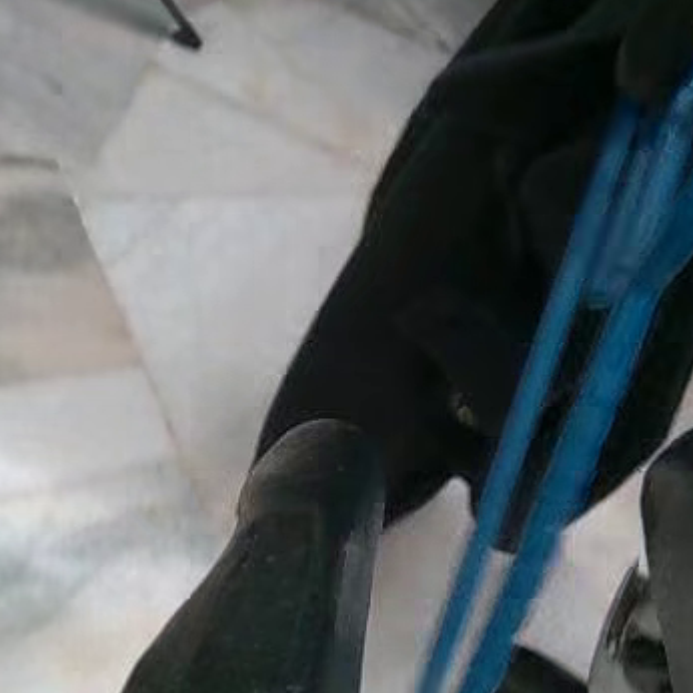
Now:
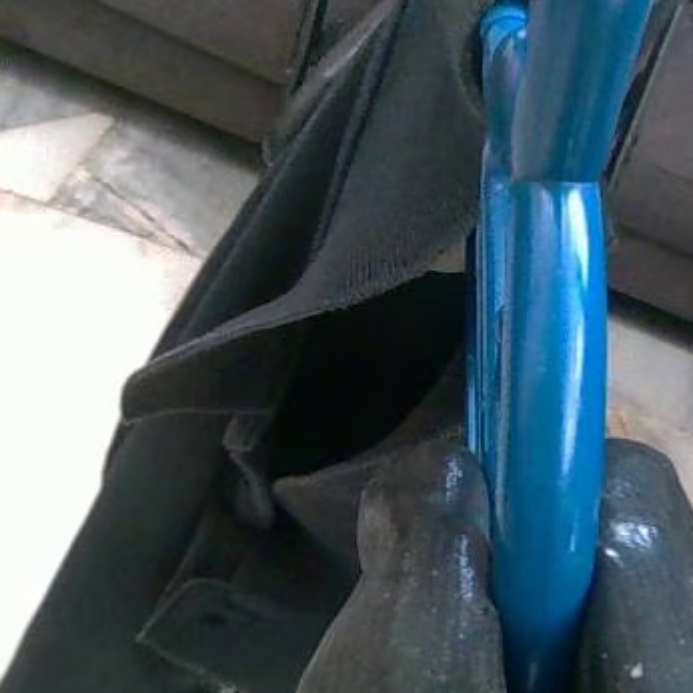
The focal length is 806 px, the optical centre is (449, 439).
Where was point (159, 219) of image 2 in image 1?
[421, 14]
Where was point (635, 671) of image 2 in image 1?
on the gripper
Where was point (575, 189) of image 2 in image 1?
moved
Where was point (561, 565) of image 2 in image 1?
moved
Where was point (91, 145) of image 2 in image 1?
out of view
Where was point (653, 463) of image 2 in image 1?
on the gripper
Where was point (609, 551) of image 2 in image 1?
on the gripper
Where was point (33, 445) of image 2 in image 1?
[290, 248]
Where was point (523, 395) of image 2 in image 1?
moved
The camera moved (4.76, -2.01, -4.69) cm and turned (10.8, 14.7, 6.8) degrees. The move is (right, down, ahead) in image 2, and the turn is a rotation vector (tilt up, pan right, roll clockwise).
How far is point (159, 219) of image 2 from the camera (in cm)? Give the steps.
In image 1: (421, 14)
Lens distortion: small
Without the rotation = (421, 14) rotated by (-10.8, -14.7, -6.8) degrees = (177, 196)
Shift in y = 196 - 219 = -23 px
Pixels from centre = 196 - 439 = -243 px
Depth = (focal length * move down - pixels from centre * move ahead) / shift = (806 * (-2.01) - (-243) * (-4.69)) / (-23) = (-1620.06 - 1139.67) / (-23) = -2759.73 / (-23) = 120.0 cm
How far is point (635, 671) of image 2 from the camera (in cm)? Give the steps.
In image 1: it moves with the camera, so can't triangulate
Depth ~ 6.0 cm
